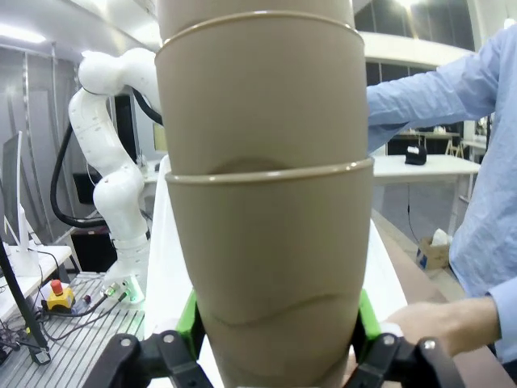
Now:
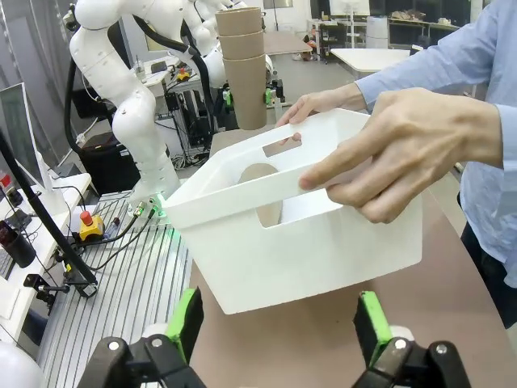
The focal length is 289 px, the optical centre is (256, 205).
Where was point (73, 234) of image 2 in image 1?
[42, 301]
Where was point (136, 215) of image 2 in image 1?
[106, 295]
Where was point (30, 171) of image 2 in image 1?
[13, 229]
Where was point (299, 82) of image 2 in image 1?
hidden
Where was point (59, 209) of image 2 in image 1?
[31, 272]
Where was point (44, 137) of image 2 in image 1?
[42, 213]
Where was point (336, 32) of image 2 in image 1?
hidden
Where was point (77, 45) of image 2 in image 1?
[75, 106]
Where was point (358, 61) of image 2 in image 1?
hidden
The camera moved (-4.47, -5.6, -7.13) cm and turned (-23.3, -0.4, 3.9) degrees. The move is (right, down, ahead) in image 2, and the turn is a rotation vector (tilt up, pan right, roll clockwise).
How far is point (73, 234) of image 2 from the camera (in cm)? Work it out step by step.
Same point in image 1: (42, 301)
Lens distortion: too large to triangulate
Depth by eye ≈ 91.7 cm
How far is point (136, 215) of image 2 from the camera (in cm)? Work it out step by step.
Same point in image 1: (106, 295)
Lens distortion: too large to triangulate
Depth by eye ≈ 85.6 cm
